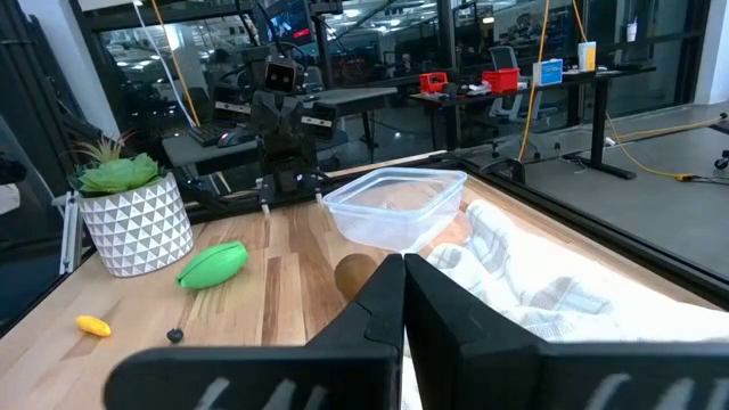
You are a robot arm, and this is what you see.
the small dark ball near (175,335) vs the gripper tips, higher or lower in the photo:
lower
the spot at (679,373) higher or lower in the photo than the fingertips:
lower
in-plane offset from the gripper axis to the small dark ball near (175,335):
8 in left, then 8 in down
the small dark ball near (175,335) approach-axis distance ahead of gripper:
8 in
